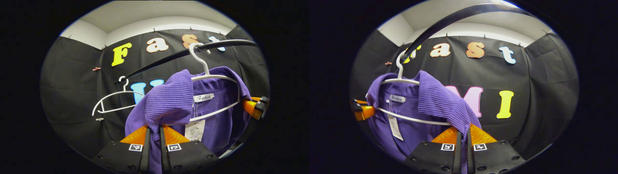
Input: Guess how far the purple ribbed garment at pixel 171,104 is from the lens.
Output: 104 millimetres
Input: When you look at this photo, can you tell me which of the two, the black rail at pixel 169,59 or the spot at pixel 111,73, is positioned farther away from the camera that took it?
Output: the spot at pixel 111,73
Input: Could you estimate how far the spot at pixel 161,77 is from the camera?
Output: 696 millimetres
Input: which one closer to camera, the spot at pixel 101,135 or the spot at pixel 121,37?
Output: the spot at pixel 101,135
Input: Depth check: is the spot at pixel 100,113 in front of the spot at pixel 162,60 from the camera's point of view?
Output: no
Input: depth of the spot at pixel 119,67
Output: 797 millimetres
